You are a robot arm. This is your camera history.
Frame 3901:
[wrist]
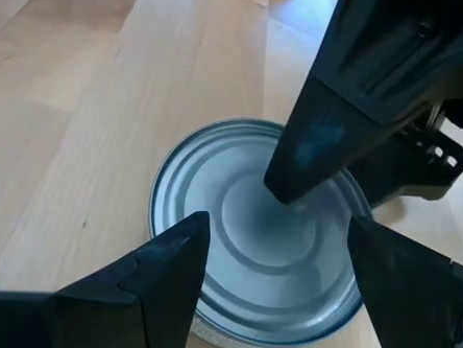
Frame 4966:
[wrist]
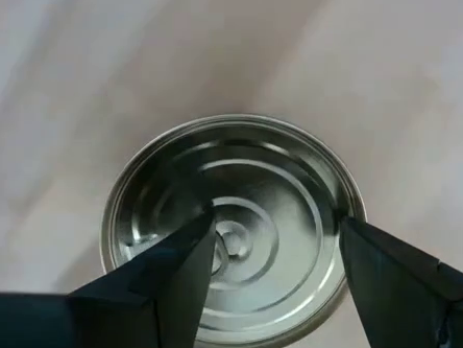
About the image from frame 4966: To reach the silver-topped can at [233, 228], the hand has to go left.
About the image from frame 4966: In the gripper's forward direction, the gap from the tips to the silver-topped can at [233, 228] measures 0.9 centimetres.
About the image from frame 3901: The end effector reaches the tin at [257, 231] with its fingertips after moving 0.6 centimetres to the left, 0.2 centimetres down and 0.4 centimetres forward.
